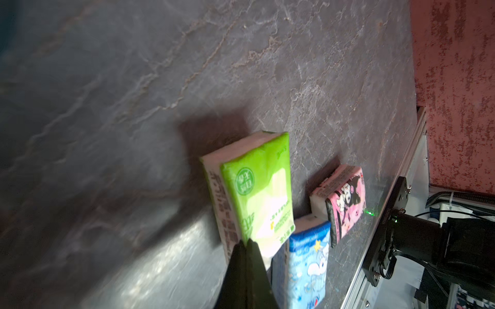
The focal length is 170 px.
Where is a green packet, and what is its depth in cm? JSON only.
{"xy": [248, 168], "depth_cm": 8.7}
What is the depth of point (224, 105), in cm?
11.6
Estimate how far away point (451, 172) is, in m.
0.497
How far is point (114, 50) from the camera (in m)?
0.081
